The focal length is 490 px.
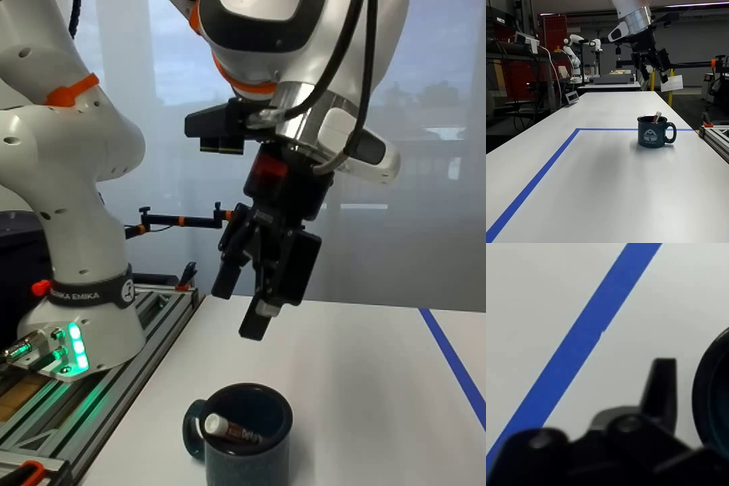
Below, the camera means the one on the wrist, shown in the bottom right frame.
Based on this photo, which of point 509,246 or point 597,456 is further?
point 509,246

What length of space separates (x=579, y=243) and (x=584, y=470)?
30.7 cm

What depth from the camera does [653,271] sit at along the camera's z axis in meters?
0.38

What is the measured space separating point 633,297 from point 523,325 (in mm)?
88

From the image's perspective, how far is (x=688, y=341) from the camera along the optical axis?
37.7cm

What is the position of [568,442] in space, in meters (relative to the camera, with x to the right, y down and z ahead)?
(-0.008, 0.017, 0.117)

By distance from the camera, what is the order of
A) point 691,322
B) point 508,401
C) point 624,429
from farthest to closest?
point 508,401, point 691,322, point 624,429

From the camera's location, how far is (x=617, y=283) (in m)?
0.39

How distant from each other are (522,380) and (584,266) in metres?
0.10

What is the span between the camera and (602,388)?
0.39 meters

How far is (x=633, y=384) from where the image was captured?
386 millimetres

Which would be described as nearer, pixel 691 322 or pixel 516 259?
pixel 691 322

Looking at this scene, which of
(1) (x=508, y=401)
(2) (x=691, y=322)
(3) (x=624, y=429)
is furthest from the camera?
(1) (x=508, y=401)

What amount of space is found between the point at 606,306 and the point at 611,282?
1.9cm

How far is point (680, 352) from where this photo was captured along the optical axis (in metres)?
0.38

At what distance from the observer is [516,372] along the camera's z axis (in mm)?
408

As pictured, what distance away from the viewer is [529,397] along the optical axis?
15.96 inches

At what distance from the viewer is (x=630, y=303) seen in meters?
0.39

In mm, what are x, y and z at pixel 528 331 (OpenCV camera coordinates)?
(-60, -27, 406)

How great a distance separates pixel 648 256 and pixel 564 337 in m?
0.09

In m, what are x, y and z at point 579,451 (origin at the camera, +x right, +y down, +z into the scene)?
(-0.006, 0.020, 0.119)

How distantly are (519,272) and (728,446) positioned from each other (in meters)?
0.22

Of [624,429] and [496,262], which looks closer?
[624,429]
